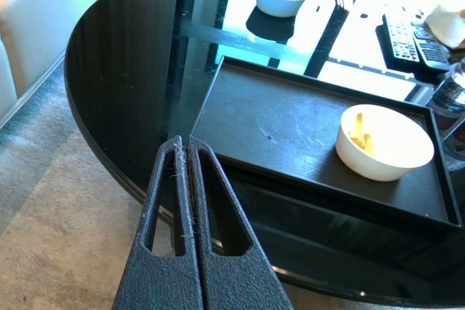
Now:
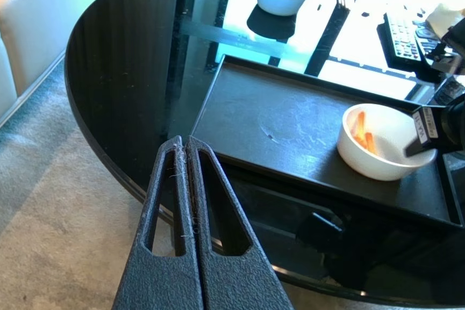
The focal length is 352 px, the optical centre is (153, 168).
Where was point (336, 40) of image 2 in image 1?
[335, 41]
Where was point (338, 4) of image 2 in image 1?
[337, 6]
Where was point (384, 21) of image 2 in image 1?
[382, 23]
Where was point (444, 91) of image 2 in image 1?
[443, 91]
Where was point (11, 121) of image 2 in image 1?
[11, 123]
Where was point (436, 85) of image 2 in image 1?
[435, 86]
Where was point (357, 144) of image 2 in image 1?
[355, 145]
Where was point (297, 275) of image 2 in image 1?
[296, 276]
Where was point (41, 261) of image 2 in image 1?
[41, 262]
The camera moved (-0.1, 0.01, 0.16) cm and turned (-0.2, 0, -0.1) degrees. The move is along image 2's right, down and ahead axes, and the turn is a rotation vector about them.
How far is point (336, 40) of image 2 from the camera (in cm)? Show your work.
Same point in image 1: (335, 41)
Lens distortion: small
Corrected for the turn = (335, 41) rotated by (0.2, 0, 0.1) degrees = (335, 40)
Parallax in x = 335 - 336 = -1 px, too small to triangulate
Estimated depth ≈ 73.4 cm
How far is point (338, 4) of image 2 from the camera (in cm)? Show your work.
Same point in image 1: (337, 6)
Lens distortion: small
Corrected for the turn = (337, 6) rotated by (0.2, 0, 0.1) degrees = (338, 5)
Parallax in y = 5 - 4 = 1 px, too small to triangulate
Estimated depth ≈ 84.8 cm
